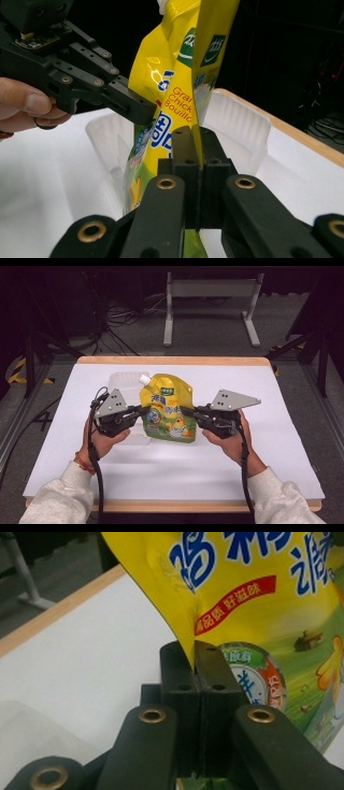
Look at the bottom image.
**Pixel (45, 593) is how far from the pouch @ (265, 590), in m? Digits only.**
2.017

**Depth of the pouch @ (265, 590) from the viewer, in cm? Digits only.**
11.0

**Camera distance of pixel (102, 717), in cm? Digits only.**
31.2

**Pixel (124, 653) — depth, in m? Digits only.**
0.388

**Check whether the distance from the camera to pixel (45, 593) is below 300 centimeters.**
yes

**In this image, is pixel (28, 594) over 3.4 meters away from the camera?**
no

